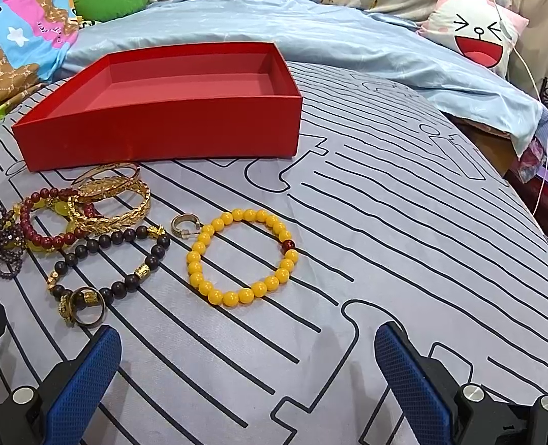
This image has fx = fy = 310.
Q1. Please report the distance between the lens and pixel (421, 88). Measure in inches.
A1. 22.2 inches

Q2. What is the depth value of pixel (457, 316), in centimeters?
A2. 14.7 centimeters

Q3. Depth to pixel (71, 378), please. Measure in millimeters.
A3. 66 millimeters

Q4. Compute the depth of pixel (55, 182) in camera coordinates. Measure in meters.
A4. 0.212 meters

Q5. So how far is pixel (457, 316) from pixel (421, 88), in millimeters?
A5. 572 millimeters

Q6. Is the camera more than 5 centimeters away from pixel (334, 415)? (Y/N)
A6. Y

